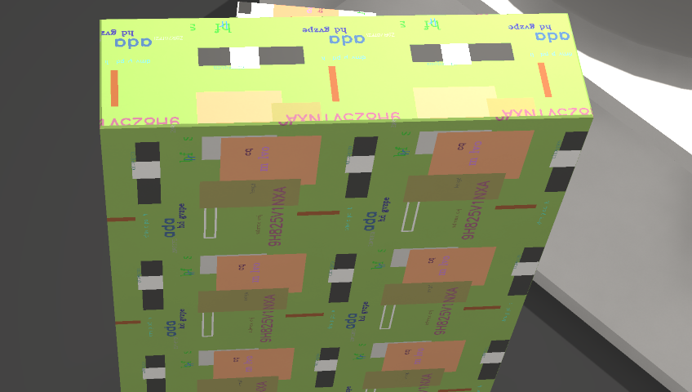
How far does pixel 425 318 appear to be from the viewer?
25.41 inches

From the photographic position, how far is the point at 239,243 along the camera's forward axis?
579 mm

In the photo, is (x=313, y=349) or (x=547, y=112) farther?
(x=313, y=349)

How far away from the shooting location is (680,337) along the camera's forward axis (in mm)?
824

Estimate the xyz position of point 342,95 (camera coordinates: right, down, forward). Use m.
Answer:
(-0.001, -0.037, 0.526)

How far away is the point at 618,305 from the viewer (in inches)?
32.81

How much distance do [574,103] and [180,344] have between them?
8.57 inches

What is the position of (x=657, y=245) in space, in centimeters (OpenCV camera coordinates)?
(18.8, 3.0, 86.0)

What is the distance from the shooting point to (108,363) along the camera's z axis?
0.794 metres

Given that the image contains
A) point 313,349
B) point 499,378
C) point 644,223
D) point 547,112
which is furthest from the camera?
point 644,223

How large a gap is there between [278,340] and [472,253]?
10.4cm

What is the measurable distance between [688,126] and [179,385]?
0.276 metres

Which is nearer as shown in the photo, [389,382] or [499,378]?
[389,382]

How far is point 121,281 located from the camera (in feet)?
1.947

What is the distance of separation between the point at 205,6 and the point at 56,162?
15.8 cm

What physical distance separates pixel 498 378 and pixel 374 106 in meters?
0.327

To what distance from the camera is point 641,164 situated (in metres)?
0.895

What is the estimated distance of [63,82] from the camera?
904 mm

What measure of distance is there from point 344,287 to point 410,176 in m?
0.083

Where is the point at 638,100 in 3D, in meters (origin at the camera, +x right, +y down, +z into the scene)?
(0.144, -0.047, 0.704)

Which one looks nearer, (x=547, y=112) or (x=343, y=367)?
(x=547, y=112)

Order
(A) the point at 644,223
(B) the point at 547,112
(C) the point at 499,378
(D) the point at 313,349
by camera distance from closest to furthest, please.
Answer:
(B) the point at 547,112 < (D) the point at 313,349 < (C) the point at 499,378 < (A) the point at 644,223

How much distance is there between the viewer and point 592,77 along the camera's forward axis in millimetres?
710
